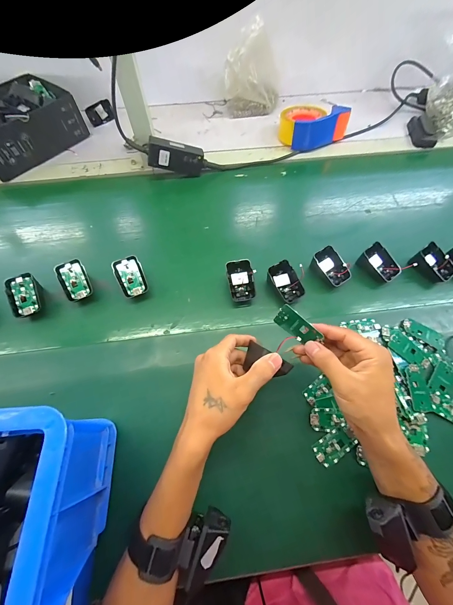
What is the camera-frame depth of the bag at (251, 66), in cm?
61.6
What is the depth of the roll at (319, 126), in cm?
61.0
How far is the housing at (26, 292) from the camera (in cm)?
42.5
